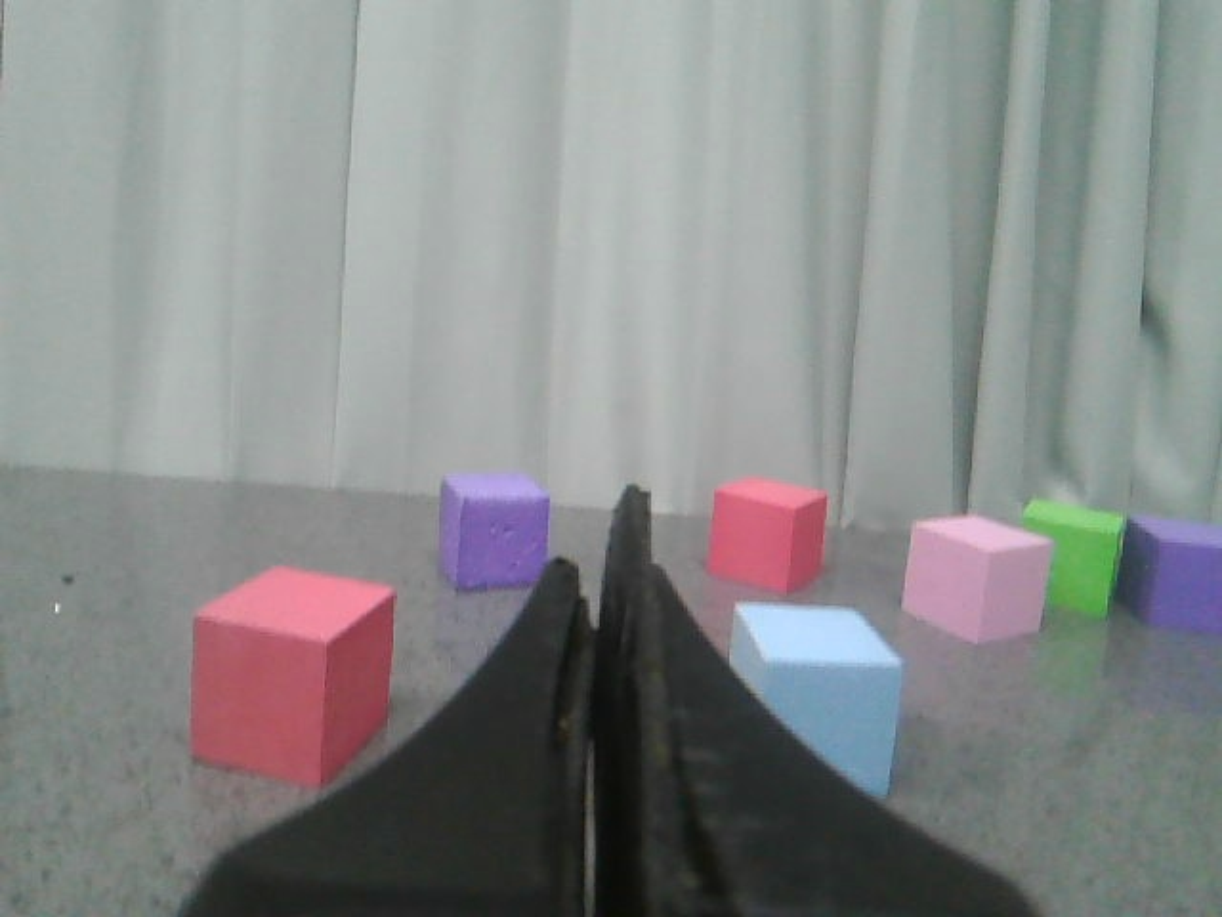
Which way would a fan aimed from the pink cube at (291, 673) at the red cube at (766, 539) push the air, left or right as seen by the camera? right
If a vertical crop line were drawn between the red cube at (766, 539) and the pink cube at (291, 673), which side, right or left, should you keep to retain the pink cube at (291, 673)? left
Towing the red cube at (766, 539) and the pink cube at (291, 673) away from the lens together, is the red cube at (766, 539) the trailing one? no
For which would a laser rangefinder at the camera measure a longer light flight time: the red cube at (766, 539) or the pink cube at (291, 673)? the red cube
